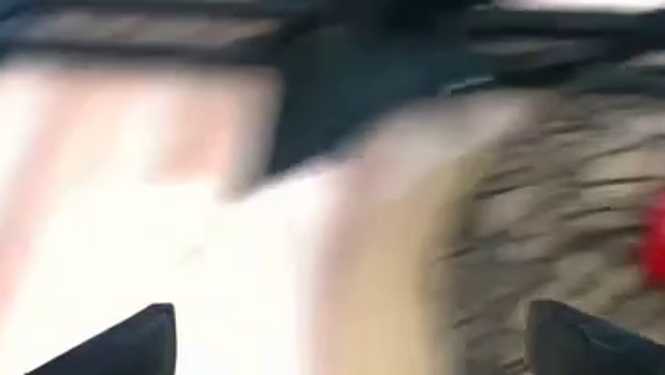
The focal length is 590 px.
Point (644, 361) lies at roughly 3.1 in from the camera.
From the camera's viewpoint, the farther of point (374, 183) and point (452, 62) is point (374, 183).
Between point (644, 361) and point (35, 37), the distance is 22.3 in.
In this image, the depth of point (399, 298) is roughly 15.6 in.
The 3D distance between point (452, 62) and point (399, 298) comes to 8.1 in.
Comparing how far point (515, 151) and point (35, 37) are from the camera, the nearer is point (515, 151).
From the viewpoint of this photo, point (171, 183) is 17.7 in away.
